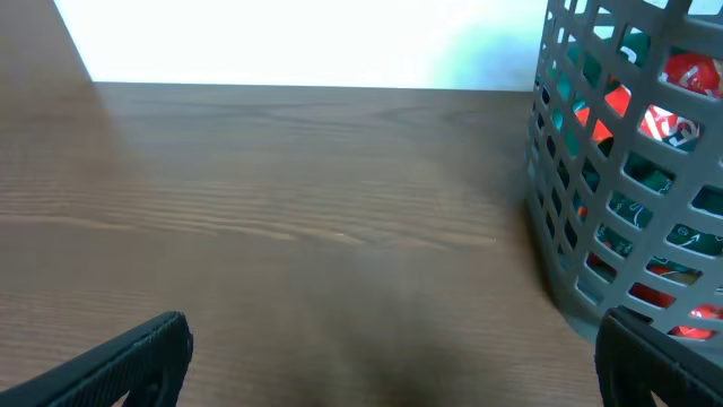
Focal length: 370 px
### Distance of the spot at (x=480, y=314) from the lens (centimeters)? Roughly is fine.
About 27 centimeters.

### The spot at (x=392, y=155) is how far from the spot at (x=134, y=311) (centimeters)? Roughly is fine.
About 30 centimeters apart.

### how far away is the spot at (x=134, y=311) from the camera in this shot
I need it in centimeters. Roughly is fine.
The depth is 28 centimeters.

### Tell me how far into the scene the spot at (x=338, y=221) sits, measured from the camera. I need it in centimeters. Roughly is fine.
35 centimeters or so.

### Depth estimate for the spot at (x=501, y=226), please. I need it in centimeters. Roughly is fine.
Its depth is about 34 centimeters.

### Camera distance of the spot at (x=506, y=371) (centimeters)? Roughly is fine.
The spot at (x=506, y=371) sits about 24 centimeters away.

